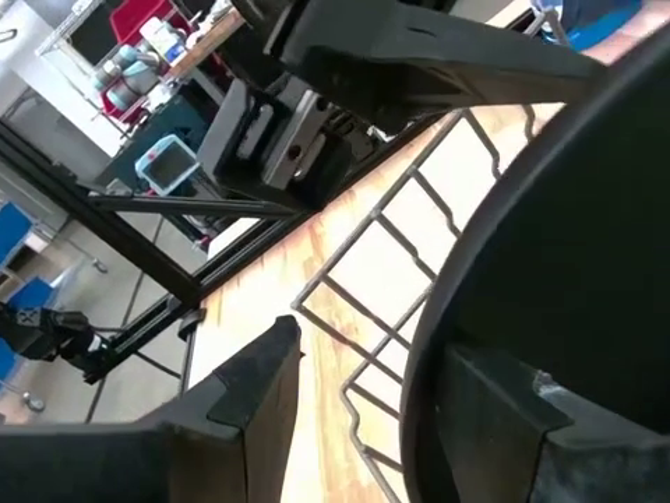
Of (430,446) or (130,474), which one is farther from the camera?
(430,446)

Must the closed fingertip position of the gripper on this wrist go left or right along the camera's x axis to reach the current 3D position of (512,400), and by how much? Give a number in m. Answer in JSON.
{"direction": "right", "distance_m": 0.019}

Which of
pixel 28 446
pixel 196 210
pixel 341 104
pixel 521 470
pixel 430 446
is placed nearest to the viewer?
pixel 28 446

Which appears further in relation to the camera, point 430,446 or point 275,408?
point 430,446

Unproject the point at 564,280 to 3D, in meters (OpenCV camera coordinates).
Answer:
(0.054, 0.007, 0.108)

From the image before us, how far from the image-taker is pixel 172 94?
237.2 centimetres

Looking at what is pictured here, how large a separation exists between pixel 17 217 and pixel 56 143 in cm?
103.1

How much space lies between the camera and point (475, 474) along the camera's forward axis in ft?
0.259

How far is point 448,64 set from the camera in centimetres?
12.4

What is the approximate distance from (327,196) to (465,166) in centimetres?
38.4

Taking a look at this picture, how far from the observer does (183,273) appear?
729mm

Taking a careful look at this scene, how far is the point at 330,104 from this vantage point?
0.506 ft

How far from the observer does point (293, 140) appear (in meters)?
0.156

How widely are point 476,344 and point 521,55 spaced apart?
0.240 ft

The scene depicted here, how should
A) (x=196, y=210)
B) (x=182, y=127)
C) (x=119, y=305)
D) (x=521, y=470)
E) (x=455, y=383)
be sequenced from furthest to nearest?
(x=119, y=305), (x=182, y=127), (x=196, y=210), (x=455, y=383), (x=521, y=470)

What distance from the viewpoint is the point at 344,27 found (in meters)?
0.133

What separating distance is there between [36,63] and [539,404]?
514.2cm

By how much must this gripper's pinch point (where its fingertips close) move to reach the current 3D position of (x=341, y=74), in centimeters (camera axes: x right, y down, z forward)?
(-0.5, -7.3, 2.9)

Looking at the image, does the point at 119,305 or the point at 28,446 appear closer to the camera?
the point at 28,446

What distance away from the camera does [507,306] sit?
0.108 m

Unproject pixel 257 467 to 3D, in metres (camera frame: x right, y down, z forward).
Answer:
(-0.011, 0.030, 0.063)

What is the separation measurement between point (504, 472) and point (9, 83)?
5309 mm

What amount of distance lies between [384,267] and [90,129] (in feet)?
15.278

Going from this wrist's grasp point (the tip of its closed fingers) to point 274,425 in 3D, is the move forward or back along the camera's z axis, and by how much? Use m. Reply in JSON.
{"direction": "back", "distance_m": 0.037}

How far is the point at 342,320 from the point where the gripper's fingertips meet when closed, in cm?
38.4

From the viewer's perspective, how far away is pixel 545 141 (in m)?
0.085

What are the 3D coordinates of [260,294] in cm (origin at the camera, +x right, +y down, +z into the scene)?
(-10.7, 6.1, 64.3)
